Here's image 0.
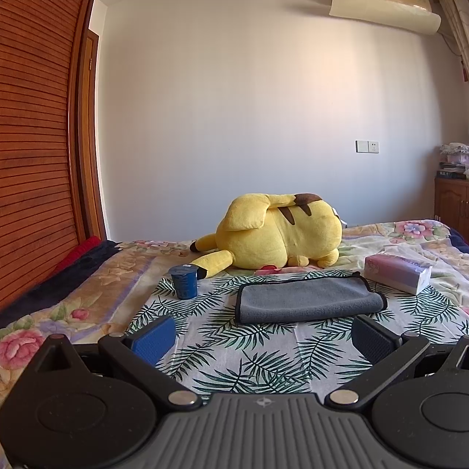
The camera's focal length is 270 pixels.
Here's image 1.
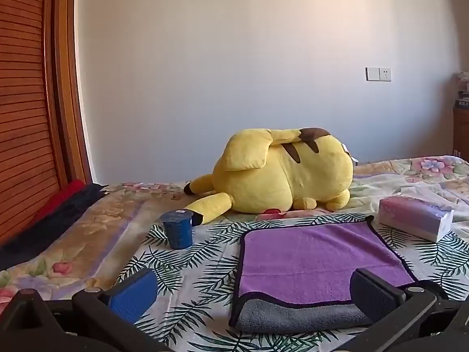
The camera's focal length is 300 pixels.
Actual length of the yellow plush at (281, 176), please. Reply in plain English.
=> Probably 0.379 m.
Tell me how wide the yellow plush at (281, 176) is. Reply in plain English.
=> It's about 0.213 m across.
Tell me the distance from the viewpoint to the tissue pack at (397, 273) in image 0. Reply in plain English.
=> 0.579 m from the camera.
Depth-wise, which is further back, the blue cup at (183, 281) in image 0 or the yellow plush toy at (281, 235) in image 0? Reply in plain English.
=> The yellow plush toy is the farther one.
